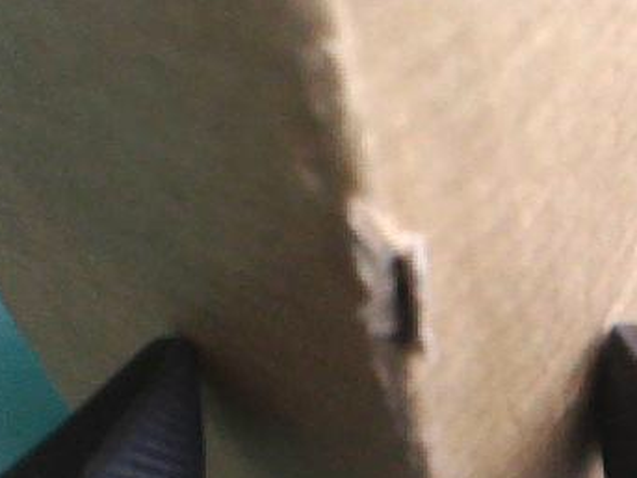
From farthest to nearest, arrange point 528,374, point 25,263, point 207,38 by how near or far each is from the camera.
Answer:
point 25,263, point 528,374, point 207,38

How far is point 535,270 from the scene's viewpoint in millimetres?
99

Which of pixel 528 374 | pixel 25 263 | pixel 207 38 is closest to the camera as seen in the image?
pixel 207 38

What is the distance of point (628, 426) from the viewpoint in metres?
0.107

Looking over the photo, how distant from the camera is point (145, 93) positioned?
0.290 feet

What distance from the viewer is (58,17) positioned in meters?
0.092

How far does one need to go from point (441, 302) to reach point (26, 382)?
0.304 meters

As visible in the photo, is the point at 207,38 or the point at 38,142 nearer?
the point at 207,38

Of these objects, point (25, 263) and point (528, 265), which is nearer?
point (528, 265)

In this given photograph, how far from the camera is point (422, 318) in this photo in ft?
0.278

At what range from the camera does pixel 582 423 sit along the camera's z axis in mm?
121

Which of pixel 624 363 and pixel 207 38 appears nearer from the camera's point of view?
pixel 207 38

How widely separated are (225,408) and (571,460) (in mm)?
47

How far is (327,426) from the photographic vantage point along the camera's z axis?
108mm

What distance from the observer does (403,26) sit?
0.072 m

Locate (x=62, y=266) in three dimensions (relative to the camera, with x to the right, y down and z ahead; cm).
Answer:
(-4.0, 0.4, 14.9)

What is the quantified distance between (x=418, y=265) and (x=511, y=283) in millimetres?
18

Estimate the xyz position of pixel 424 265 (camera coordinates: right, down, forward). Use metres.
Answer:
(0.009, 0.002, 0.082)

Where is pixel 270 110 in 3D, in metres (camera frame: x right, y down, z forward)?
(-0.004, -0.010, 0.075)

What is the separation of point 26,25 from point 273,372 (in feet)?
0.154

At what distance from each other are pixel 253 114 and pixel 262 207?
0.037 feet

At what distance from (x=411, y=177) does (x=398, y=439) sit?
0.101ft

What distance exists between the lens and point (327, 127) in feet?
0.232
